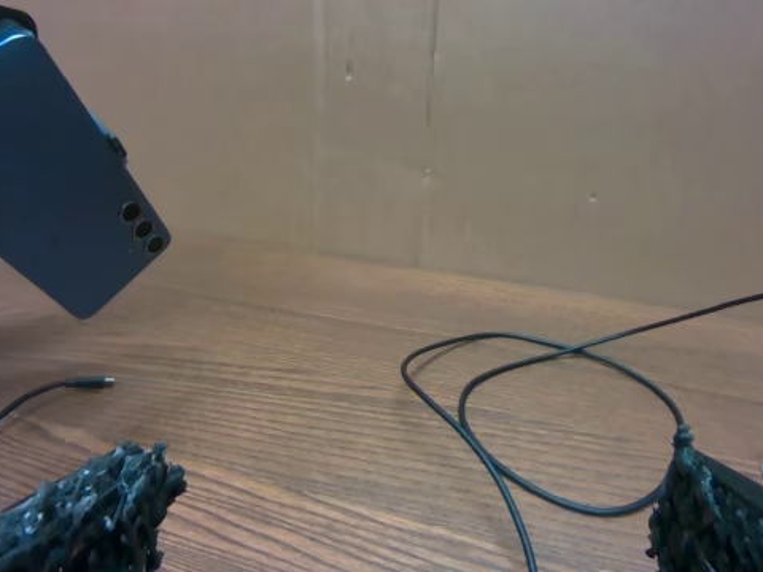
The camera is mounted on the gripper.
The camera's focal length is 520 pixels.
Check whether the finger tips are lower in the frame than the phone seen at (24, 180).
Yes.
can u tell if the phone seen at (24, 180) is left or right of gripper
Left, as far as I can tell.
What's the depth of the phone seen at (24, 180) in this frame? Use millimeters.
242 mm or so.
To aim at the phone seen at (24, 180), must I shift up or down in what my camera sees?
Up, in the camera frame.
